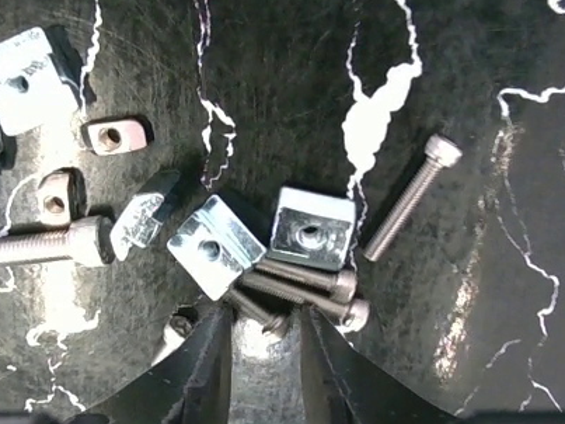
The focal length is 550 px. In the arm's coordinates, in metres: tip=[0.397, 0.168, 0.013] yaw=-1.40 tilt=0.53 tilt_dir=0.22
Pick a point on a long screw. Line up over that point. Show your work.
Long screw: at (354, 313)
Where the gripper would land: (264, 313)
Offset right in the picture ≈ 0.024 m
Offset up in the picture ≈ 0.000 m
Picture right, in the arm's axes = (cos(yaw), sin(yaw)) = (cos(-1.40), sin(-1.40)) = (0.170, -0.985)
Picture up, in the arm's axes = (-sin(yaw), cos(yaw)) = (0.985, 0.170)
Move = offset right × picture right + offset up × picture up = 0.024 × (0.170, -0.985) + 0.000 × (0.985, 0.170) = (0.004, -0.024) m
Goal = tip + move = (0.397, 0.168) + (0.004, -0.024) = (0.401, 0.144) m
Distance to move = √(0.004² + (-0.024)²) = 0.024 m
Lined up before the move (within 0.02 m)? 0.024 ≥ 0.02, so no
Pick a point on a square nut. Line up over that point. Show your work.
Square nut: at (313, 229)
Where the gripper would land: (264, 313)
Offset right in the picture ≈ 0.013 m
Offset up in the picture ≈ 0.026 m
Picture right, in the arm's axes = (cos(yaw), sin(yaw)) = (cos(-1.40), sin(-1.40)) = (0.170, -0.985)
Picture up, in the arm's axes = (-sin(yaw), cos(yaw)) = (0.985, 0.170)
Move = offset right × picture right + offset up × picture up = 0.013 × (0.170, -0.985) + 0.026 × (0.985, 0.170) = (0.028, -0.008) m
Goal = tip + move = (0.397, 0.168) + (0.028, -0.008) = (0.425, 0.160) m
Distance to move = √(0.028² + (-0.008)²) = 0.029 m
Lined up before the move (within 0.02 m)? 0.029 ≥ 0.02, so no
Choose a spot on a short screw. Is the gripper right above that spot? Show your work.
Short screw: at (443, 155)
Where the gripper would land: (264, 313)
Offset right in the picture ≈ 0.043 m
Offset up in the picture ≈ 0.044 m
Picture right, in the arm's axes = (cos(yaw), sin(yaw)) = (cos(-1.40), sin(-1.40)) = (0.170, -0.985)
Picture up, in the arm's axes = (-sin(yaw), cos(yaw)) = (0.985, 0.170)
Move = offset right × picture right + offset up × picture up = 0.043 × (0.170, -0.985) + 0.044 × (0.985, 0.170) = (0.051, -0.035) m
Goal = tip + move = (0.397, 0.168) + (0.051, -0.035) = (0.448, 0.133) m
Distance to move = √(0.051² + (-0.035)²) = 0.062 m
Lined up (within 0.02 m)? 0.062 ≥ 0.02, so no
